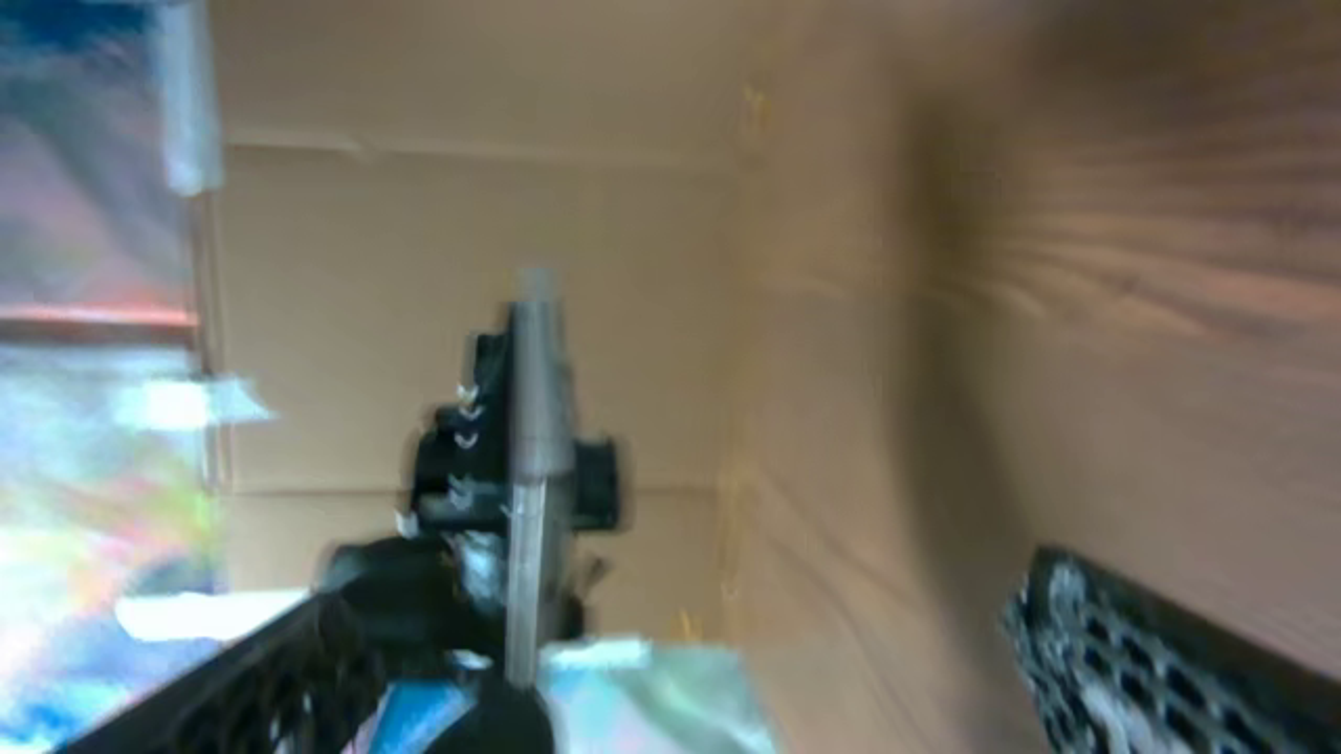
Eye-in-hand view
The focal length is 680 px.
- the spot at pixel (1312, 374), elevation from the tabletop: 0 inches
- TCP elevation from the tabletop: 8 inches
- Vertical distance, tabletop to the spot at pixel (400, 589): 11 inches
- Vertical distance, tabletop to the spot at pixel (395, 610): 11 inches
